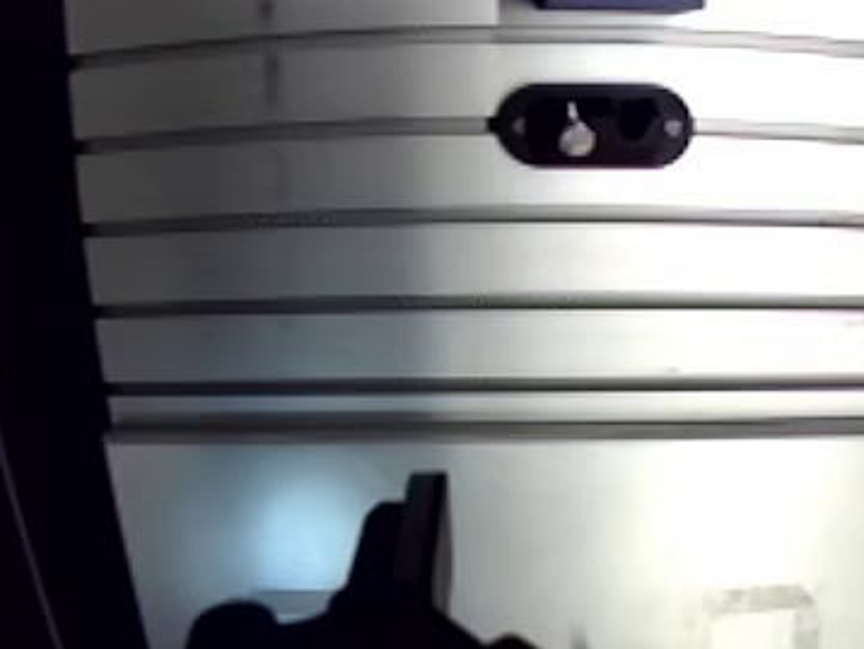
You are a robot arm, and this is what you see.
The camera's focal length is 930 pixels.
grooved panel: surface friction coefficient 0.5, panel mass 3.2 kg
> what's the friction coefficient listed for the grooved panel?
it's 0.5
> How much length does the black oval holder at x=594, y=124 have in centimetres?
about 10.9 centimetres
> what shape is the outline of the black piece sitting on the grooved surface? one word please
oval
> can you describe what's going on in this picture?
the camera is looking at a pale, metallic-looking surface with dark grooves running across it. a black piece with rounded ends sits near the top with a small shiny round thing in it, and a dark gripper pokes in from the bottom. the left edge is very dark, and there are bright patches of light on the surface.
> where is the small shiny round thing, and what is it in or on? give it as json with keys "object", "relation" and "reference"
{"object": "small shiny round thing", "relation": "in", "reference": "black piece with rounded ends"}
